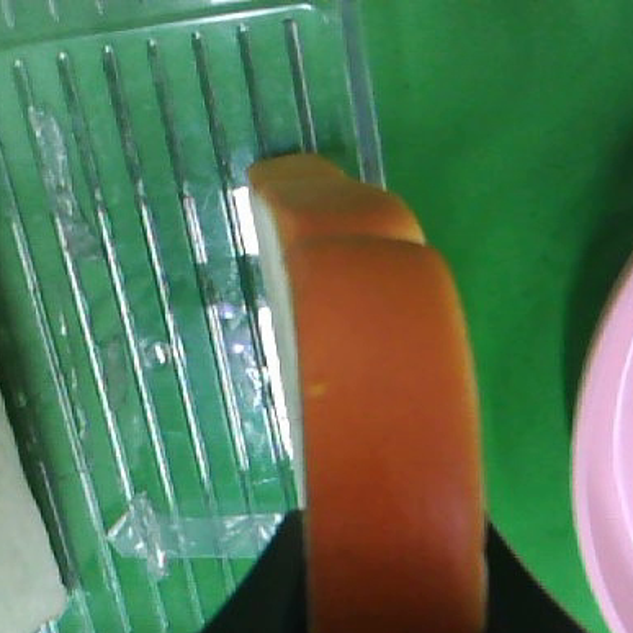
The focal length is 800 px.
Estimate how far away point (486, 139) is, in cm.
19.9
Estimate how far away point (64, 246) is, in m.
0.208
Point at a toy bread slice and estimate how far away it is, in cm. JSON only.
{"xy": [391, 493], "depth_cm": 8.2}
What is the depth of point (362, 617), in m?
0.081
